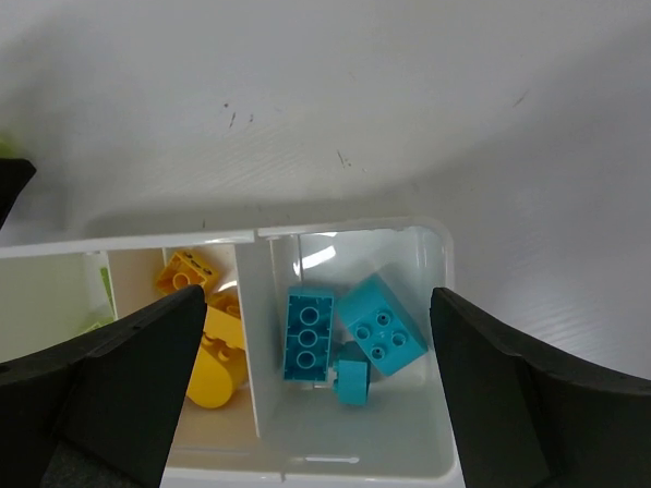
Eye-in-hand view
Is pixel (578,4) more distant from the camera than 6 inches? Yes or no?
yes
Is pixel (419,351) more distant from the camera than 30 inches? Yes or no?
no
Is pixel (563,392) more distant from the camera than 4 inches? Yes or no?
no
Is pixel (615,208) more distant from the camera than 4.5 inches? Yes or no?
yes
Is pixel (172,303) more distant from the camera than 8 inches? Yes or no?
no
